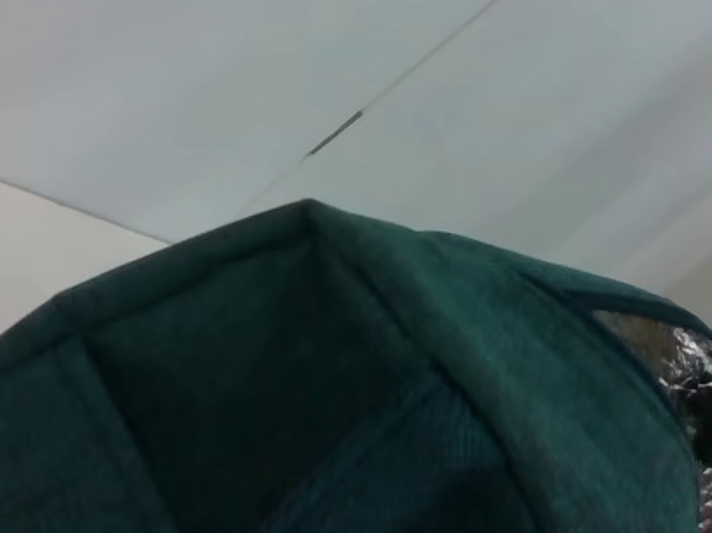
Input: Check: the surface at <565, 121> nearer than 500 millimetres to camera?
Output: no
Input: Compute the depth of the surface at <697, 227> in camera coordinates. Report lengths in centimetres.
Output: 134.8 centimetres
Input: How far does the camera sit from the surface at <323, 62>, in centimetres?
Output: 57.3 centimetres
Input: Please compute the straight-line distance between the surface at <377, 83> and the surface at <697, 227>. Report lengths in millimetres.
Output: 838 millimetres
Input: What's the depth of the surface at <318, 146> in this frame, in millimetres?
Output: 648 millimetres
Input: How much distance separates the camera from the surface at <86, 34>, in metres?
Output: 0.457 metres
